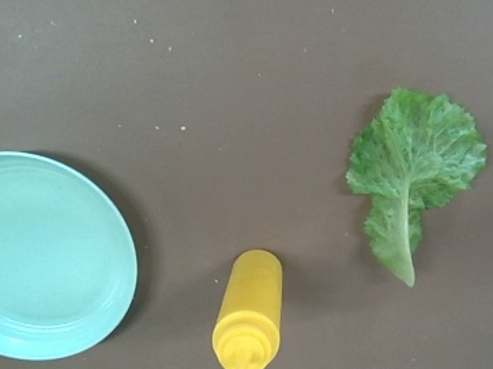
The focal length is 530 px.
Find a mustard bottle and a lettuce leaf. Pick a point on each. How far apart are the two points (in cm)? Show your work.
Mustard bottle: at (248, 315), depth ≈ 36.4 cm
Lettuce leaf: at (414, 168), depth ≈ 46.4 cm
Gap in the image plane ≈ 17.2 cm
Depth gap = 46.4 - 36.4 = 10.0 cm
Distance = √(gap in the image plane² + depth gap²) = √(17.2² + 10.0²) = 19.9 cm
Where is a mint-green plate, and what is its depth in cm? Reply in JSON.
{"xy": [19, 255], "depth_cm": 48.4}
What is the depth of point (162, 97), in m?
0.455
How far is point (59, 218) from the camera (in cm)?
47.5
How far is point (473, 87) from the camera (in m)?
0.466
